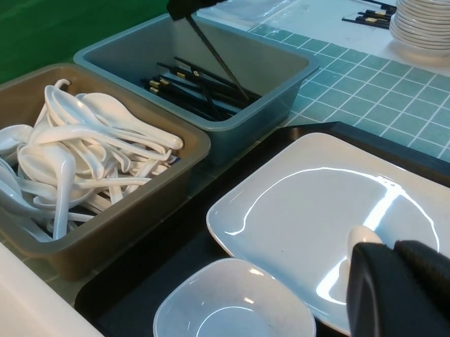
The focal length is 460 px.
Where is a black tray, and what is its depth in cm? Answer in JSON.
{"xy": [120, 298], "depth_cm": 45.2}
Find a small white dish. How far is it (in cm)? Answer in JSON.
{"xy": [230, 302], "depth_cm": 43.6}
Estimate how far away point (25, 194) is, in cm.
50.4
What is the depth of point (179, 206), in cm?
54.3
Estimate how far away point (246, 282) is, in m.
0.438
